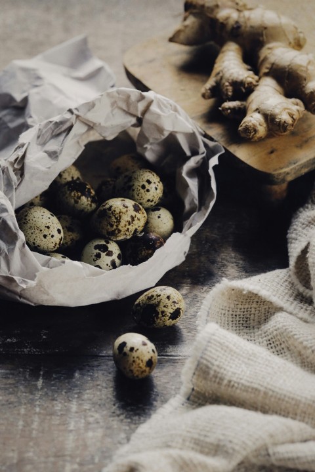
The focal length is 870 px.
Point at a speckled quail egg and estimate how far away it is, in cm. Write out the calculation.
Pixel: (119, 219)
Edge pixels: (90, 223), (146, 216)
Apparent size = sqrt((146 - 90)^2 + (223 - 216)^2) = 56 px
Physical size: about 3.3 cm
Depth = focal length * physical size / apparent size = 870 * 3.3 / 56 = 51.3 cm
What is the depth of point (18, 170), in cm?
51.2
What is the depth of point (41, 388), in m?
0.473
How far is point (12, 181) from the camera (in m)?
0.505
